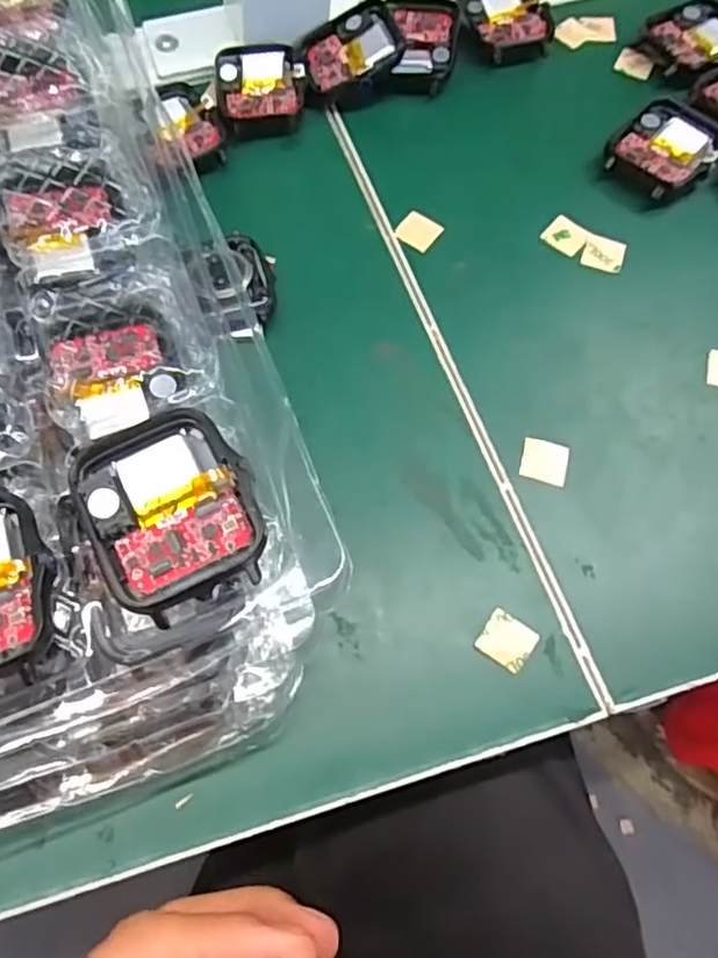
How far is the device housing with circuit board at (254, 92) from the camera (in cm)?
30.3
